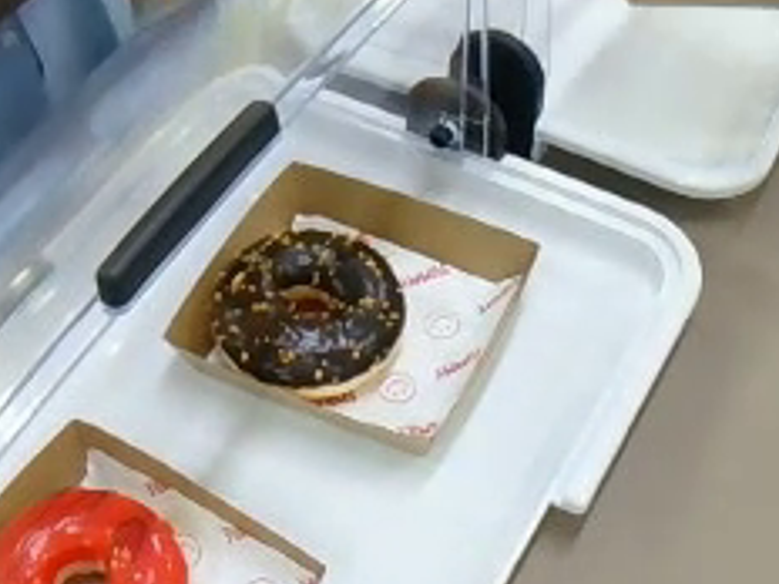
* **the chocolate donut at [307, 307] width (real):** 92 mm
